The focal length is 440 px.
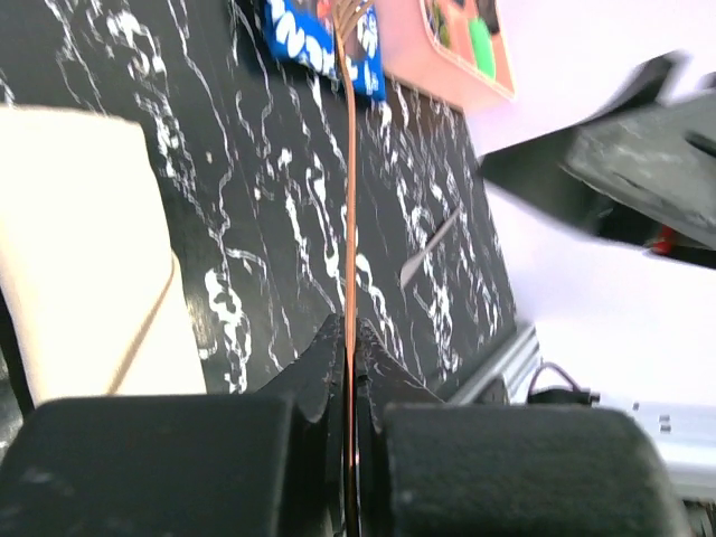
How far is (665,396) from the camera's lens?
0.732m

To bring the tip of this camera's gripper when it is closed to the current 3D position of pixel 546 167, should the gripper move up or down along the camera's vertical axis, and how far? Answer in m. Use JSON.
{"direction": "up", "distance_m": 0.072}

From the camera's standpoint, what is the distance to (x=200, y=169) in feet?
1.085

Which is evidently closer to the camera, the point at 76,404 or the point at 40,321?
the point at 76,404

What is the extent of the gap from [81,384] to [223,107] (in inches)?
9.30

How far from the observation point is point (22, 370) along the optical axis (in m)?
0.225

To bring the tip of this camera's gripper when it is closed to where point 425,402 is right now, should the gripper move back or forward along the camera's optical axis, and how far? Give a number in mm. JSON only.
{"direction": "back", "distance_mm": 70}

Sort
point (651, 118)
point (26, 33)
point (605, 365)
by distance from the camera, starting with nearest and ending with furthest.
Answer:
point (651, 118), point (26, 33), point (605, 365)

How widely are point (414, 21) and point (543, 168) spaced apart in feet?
1.262

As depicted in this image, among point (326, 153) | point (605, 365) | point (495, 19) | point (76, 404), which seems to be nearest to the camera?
point (76, 404)

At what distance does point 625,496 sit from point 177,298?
27.4 cm

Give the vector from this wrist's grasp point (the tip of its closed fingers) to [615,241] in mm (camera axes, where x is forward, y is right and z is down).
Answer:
(57, 124, -34)

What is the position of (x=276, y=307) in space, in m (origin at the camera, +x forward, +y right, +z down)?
(0.363, -0.069, 0.029)

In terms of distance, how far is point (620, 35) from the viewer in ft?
2.127

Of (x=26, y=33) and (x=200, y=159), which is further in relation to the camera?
(x=200, y=159)

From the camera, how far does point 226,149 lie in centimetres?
35.3

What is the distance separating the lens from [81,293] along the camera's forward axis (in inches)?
9.29

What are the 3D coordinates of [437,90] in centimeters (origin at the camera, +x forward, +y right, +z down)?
(64.6, 11.6, -27.1)

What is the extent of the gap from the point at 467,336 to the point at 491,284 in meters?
0.137

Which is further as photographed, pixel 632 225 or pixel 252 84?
pixel 252 84

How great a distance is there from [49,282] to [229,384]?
5.36 inches

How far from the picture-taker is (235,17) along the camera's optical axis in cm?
38.6

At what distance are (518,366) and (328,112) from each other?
0.521 metres

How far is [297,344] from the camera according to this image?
37.2 centimetres

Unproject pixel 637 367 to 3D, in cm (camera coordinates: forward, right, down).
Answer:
(74.6, 48.0, 16.4)

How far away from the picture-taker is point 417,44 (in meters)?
0.521

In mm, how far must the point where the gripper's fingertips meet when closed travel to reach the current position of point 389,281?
348
